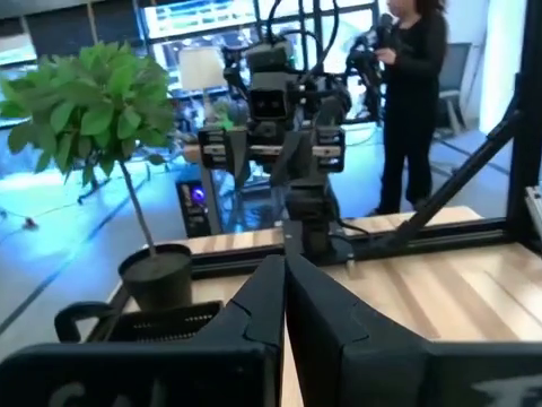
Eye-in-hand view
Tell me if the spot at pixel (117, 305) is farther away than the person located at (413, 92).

No.

